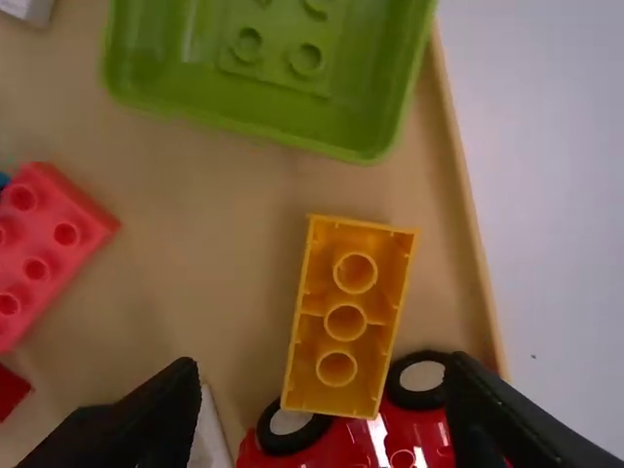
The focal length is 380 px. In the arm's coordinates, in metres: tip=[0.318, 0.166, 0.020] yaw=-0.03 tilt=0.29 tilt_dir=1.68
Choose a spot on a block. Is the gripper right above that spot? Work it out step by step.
Block: at (356, 260)
Going straight down, the gripper lands at: (325, 330)
Error right in the image ≈ 0.010 m
Error up in the image ≈ 0.021 m
Image right, in the arm's axes = (cos(yaw), sin(yaw)) = (cos(-0.03), sin(-0.03)) = (1.000, -0.030)
Image up, in the arm's axes = (-sin(yaw), cos(yaw)) = (0.030, 1.000)
Move = error right × image right + error up × image up = 0.010 × (1.000, -0.030) + 0.021 × (0.030, 1.000) = (0.011, 0.021) m
Target = tip + move = (0.318, 0.166) + (0.011, 0.021) = (0.329, 0.187) m
Length of the move = √(0.011² + 0.021²) = 0.024 m
Lined up (within 0.02 m)? 0.024 ≥ 0.02, so no
